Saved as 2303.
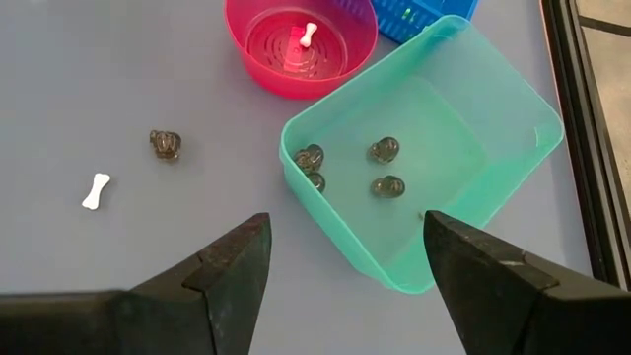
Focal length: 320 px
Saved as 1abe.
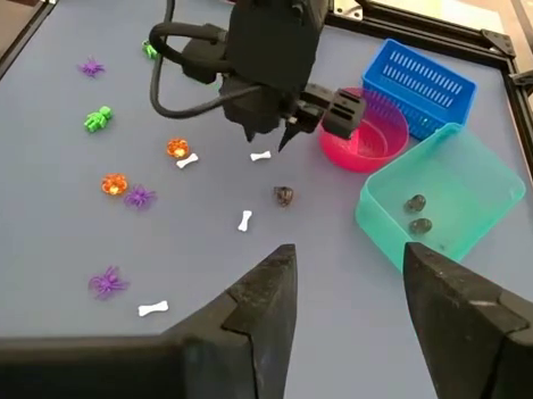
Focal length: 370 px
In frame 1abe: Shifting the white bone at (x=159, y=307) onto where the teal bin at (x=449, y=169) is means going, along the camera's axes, 334 mm to the right, 144 mm up and 169 mm forward.
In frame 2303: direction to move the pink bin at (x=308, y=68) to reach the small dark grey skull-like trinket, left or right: left
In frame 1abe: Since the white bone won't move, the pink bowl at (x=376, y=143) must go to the left in the image to meet it.
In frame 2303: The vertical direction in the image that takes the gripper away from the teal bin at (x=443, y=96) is down.
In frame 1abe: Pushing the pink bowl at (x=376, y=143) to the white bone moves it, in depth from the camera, closer
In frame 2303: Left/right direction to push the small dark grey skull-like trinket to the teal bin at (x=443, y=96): right.
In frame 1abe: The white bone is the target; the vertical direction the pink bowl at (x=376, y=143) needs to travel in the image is down.
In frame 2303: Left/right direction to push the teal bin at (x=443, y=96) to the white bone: left.
